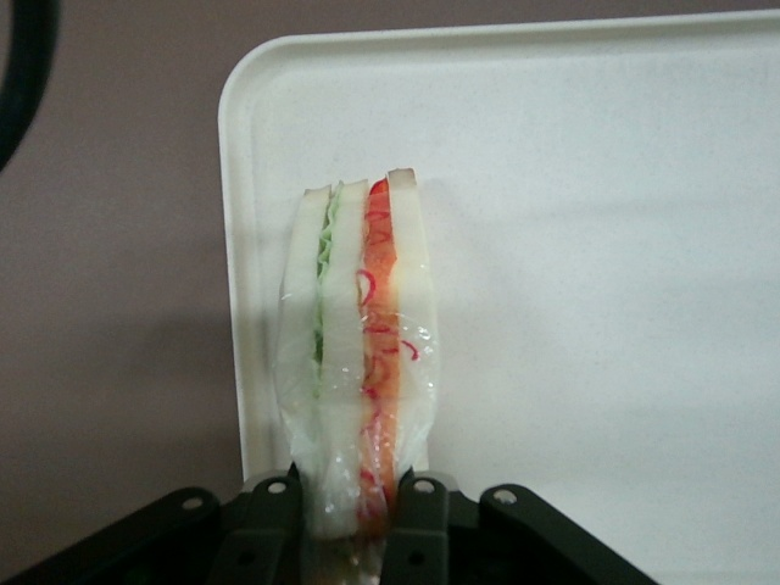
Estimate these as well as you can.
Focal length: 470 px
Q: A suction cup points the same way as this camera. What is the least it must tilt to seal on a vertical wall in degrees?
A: 84 deg.
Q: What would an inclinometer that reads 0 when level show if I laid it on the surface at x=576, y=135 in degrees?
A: 0 deg.
